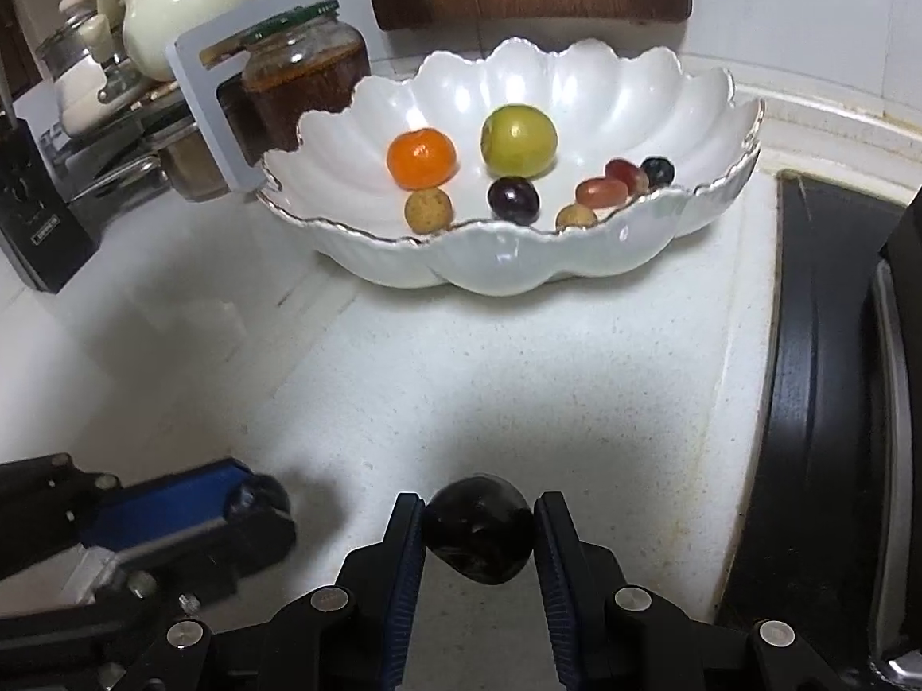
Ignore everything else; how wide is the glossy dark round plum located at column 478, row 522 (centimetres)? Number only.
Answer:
2.8
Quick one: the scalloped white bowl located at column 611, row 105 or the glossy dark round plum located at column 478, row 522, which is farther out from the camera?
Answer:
scalloped white bowl
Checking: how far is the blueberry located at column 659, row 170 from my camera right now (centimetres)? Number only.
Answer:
25.1
